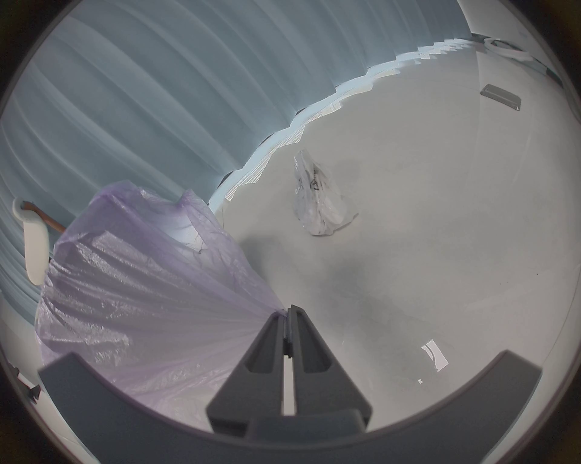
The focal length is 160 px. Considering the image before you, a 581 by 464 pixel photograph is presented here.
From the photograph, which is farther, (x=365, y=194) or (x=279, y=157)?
(x=279, y=157)

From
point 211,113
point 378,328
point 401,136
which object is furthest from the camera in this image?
point 211,113

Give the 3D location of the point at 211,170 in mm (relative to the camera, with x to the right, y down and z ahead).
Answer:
(-303, -239, 537)

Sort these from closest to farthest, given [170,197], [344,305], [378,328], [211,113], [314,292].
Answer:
1. [378,328]
2. [344,305]
3. [314,292]
4. [211,113]
5. [170,197]

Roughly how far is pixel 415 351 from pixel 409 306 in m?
0.044

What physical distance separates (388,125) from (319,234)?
0.274 metres

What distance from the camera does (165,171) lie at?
40.9 centimetres

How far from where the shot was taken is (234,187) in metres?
0.515

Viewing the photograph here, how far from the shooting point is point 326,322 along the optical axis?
163mm

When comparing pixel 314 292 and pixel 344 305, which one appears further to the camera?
pixel 314 292

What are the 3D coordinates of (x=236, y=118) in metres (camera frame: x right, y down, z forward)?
(-0.182, -0.391, 0.446)

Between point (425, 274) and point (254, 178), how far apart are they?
1.498 ft

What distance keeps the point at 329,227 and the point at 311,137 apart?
30.3 cm

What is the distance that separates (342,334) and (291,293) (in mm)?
87

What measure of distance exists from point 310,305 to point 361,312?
0.210 ft

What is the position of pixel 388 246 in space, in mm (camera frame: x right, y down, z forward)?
(114, 16, 162)

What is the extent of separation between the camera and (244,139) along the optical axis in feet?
1.588

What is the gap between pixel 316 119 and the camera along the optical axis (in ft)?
1.400

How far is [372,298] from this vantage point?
0.147 meters

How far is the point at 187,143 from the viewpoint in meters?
0.446

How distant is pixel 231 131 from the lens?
442 mm

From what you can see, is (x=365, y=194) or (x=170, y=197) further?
(x=170, y=197)

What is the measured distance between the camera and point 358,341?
13.3 cm
